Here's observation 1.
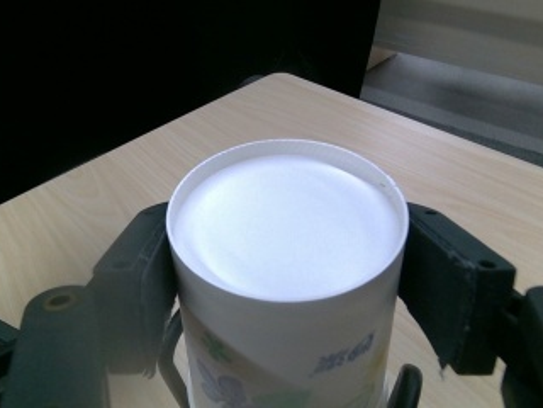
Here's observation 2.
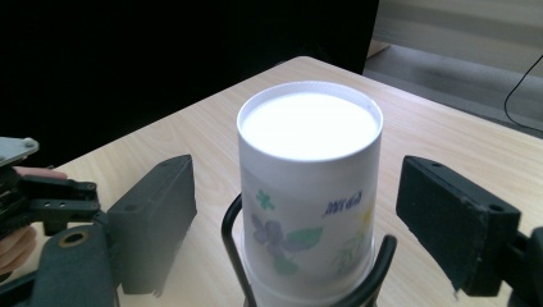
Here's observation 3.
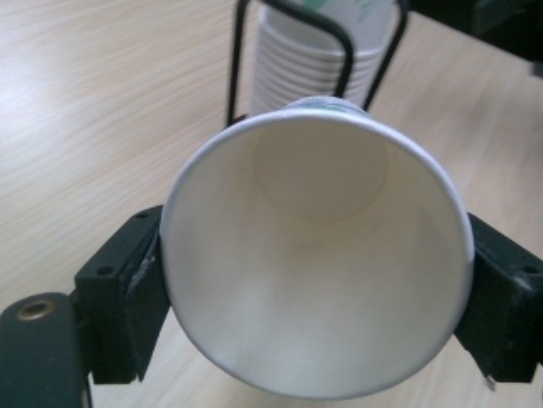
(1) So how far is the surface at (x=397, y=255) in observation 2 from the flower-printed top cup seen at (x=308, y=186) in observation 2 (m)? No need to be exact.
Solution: ~0.21 m
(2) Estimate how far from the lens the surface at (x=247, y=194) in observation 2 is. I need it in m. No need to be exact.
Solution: ~0.12 m
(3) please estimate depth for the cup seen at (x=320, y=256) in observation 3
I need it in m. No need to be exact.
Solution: ~0.12 m
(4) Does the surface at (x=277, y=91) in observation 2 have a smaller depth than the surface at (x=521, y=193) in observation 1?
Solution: yes
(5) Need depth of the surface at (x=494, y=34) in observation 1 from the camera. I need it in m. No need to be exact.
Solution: ~1.38 m
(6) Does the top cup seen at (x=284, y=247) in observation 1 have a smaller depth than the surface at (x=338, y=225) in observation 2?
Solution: yes
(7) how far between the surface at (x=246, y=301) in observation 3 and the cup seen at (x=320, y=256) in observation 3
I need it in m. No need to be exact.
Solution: ~0.03 m
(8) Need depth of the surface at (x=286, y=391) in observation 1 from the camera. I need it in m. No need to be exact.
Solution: ~0.07 m
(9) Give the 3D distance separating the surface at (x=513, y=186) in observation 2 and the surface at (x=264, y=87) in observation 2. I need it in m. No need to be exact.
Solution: ~0.39 m
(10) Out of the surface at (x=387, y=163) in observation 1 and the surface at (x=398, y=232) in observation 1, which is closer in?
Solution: the surface at (x=398, y=232) in observation 1
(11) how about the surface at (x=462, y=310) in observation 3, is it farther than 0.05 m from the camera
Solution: yes
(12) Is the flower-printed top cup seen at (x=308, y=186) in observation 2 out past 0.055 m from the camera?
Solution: yes
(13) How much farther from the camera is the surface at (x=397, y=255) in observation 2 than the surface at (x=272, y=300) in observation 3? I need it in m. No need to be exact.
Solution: 0.16 m
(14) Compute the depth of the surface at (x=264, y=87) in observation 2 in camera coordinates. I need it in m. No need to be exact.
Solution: ~0.53 m
